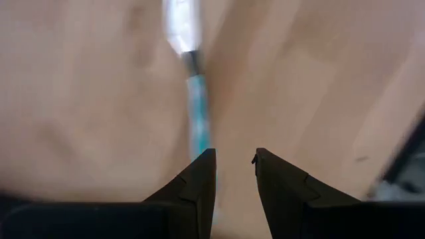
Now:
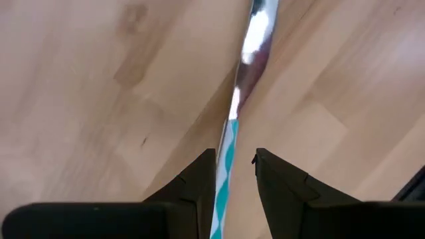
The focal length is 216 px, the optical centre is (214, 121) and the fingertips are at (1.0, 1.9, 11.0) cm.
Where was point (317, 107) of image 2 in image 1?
[299, 54]
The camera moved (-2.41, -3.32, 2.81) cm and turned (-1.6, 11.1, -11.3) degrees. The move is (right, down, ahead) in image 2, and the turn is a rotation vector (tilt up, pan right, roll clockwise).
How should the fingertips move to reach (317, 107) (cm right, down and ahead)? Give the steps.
Same point in image 1: (299, 54)
Lens distortion: small
Without the rotation = (299, 54) rotated by (1.6, -11.1, 11.3) degrees = (265, 65)
Shift in x = 265 - 317 = -52 px
Pixels from centre = 265 - 214 = 51 px
Depth = (focal length * move right - pixels from centre * move ahead) / shift = (216 * (-2.41) - 51 * 2.81) / (-52) = (-520.56 - 143.31) / (-52) = -663.87 / (-52) = 12.8 cm
Right of the camera = (x - centre x) * depth / focal length = (317 - 214) * 12.8 / 216 = 6.1 cm
Down from the camera = (y - centre y) * depth / focal length = (107 - 121) * 12.8 / 216 = -0.8 cm
From the fingertips = (right, down, depth) - fingertips = (6.1, -0.8, 12.8) - (1.0, 1.9, 11.0) = (5.1, -2.7, 1.8) cm
Between the fingers? no
